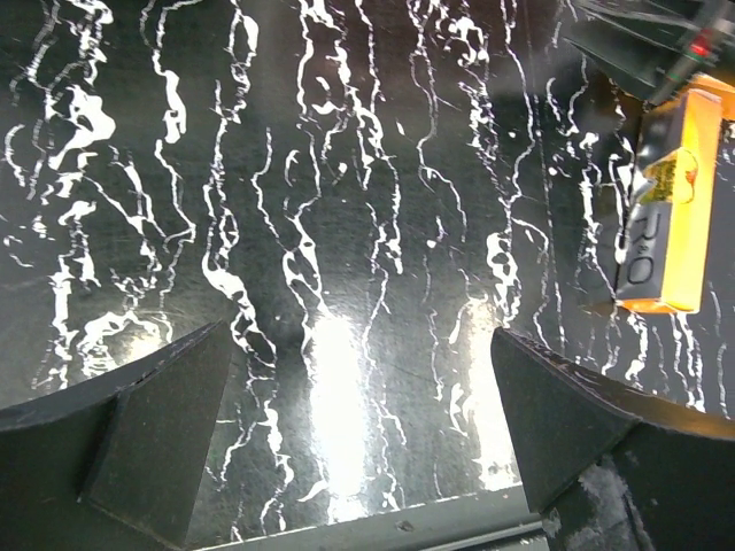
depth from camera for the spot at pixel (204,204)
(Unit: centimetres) Maybe 31.2 cm.
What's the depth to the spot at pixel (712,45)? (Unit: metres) Close to 0.288 m.
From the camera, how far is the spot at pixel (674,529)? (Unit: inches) 2.6 in or so.
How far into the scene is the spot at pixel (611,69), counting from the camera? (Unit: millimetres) Close to 339 mm.
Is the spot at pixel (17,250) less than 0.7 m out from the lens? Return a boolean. true
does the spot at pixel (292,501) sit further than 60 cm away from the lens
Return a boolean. false
